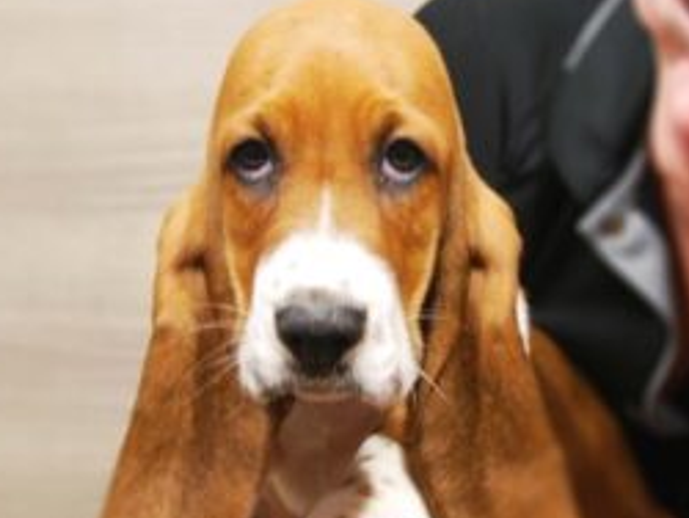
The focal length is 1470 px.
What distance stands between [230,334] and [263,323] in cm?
2

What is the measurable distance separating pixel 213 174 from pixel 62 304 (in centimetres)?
20

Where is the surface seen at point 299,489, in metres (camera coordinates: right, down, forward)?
(-0.02, 0.08, 0.51)

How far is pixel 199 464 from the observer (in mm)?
511

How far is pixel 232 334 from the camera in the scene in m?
0.47

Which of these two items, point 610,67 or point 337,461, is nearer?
point 337,461

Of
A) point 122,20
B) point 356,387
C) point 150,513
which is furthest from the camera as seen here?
point 122,20

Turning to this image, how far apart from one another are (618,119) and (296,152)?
0.35m

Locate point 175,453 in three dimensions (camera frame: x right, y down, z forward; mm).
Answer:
(-59, 68, 515)

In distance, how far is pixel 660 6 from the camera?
819mm

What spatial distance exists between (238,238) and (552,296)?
24 cm

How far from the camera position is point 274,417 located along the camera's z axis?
0.49 meters

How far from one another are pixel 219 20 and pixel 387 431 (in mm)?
198

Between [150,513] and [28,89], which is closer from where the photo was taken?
[150,513]

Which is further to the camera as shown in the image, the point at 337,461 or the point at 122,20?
the point at 122,20

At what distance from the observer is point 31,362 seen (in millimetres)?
719

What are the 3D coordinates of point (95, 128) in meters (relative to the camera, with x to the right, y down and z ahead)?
(-0.11, -0.06, 0.67)

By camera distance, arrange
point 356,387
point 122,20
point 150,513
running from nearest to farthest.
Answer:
point 356,387
point 150,513
point 122,20

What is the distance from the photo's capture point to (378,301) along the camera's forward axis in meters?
0.46

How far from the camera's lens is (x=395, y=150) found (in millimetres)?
469

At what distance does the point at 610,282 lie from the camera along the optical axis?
0.76 m

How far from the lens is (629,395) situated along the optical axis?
2.96 ft

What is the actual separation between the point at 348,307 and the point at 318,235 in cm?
3
